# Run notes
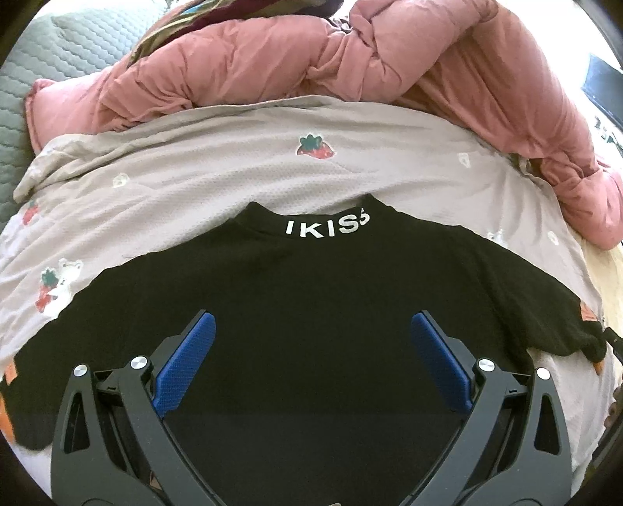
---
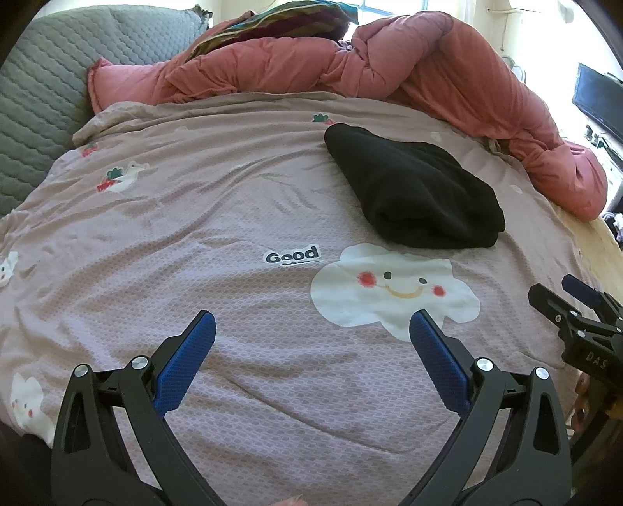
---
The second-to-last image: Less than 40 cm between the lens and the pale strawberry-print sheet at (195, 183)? Yes
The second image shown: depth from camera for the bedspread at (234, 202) ~27.0 cm
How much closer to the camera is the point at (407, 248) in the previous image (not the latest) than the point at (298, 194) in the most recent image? 5.0 cm
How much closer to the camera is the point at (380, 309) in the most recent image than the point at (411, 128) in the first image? 20.7 cm
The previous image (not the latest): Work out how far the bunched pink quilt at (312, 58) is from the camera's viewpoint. ~32.8 cm
